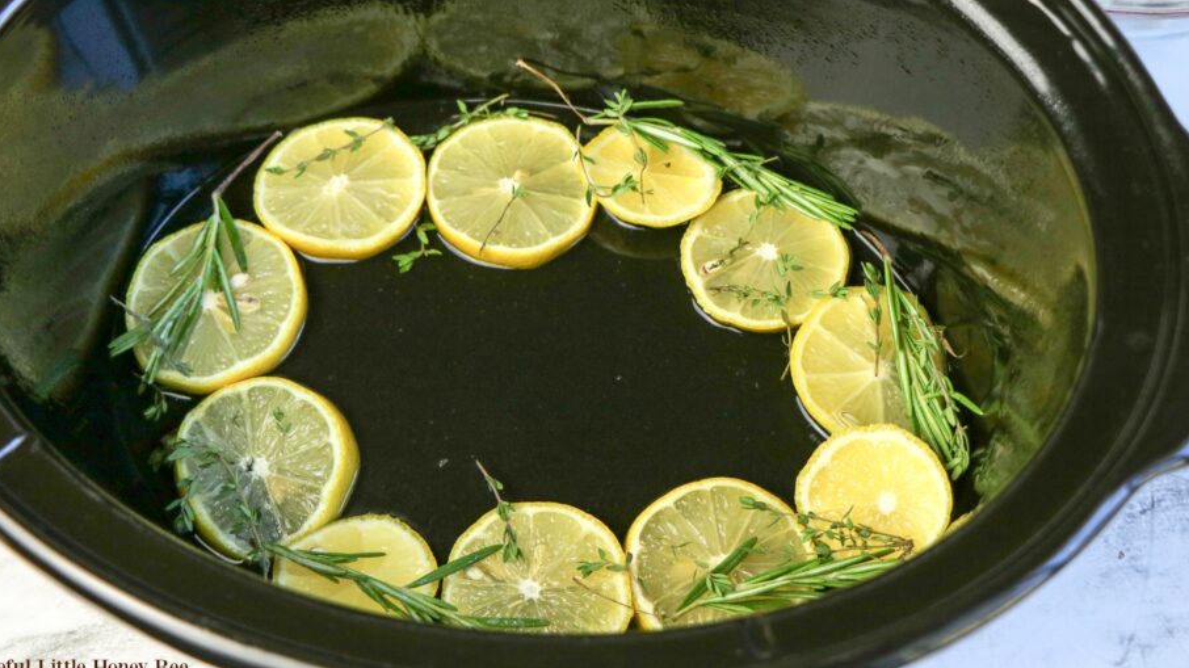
[request] From where this photo was taken, how far away is the surface at (x=419, y=286) in centimetres?
[reply] about 69.2 centimeters
[request] How much distance lies between the ring of lemon slices at (x=529, y=229) and the lemon slice at (x=545, y=571), point to point in centimetres?
[reply] about 12.2 centimeters
[request] How far do you reckon the surface at (x=125, y=72) is from the surface at (x=403, y=417) in centimetres?
[reply] about 14.0 centimeters
[request] distance from camera to the ring of lemon slices at (x=529, y=229) in centimetres?
[reply] about 68.9 centimeters
[request] If I'm looking through this camera, how far away is the lemon slice at (x=545, y=571) in centimetres?
[reply] about 62.4 centimeters
